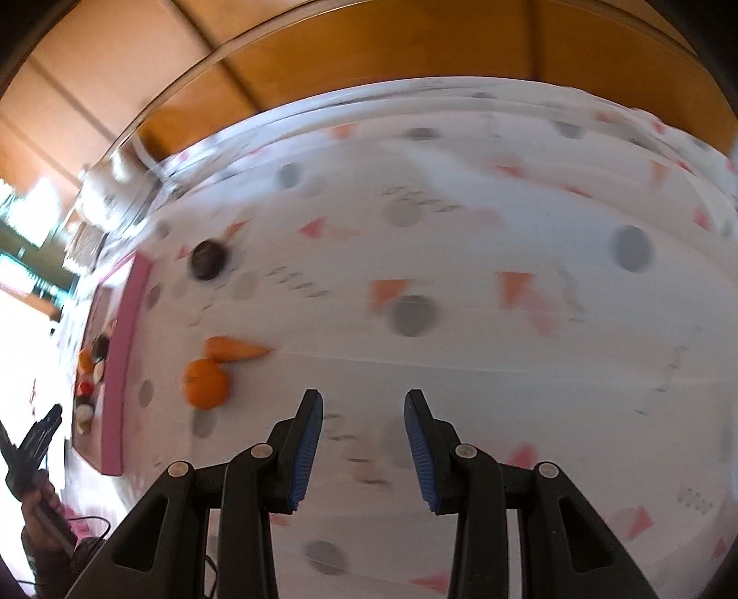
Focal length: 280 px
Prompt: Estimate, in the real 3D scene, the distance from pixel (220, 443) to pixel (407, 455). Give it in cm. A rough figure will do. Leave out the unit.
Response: 14

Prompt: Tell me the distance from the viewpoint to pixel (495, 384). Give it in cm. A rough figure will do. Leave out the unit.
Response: 14

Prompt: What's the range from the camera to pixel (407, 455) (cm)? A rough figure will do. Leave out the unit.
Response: 15

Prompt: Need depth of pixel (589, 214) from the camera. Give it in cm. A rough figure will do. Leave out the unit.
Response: 14

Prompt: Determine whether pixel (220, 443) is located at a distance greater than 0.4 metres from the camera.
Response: No

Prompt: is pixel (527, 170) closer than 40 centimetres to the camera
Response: Yes

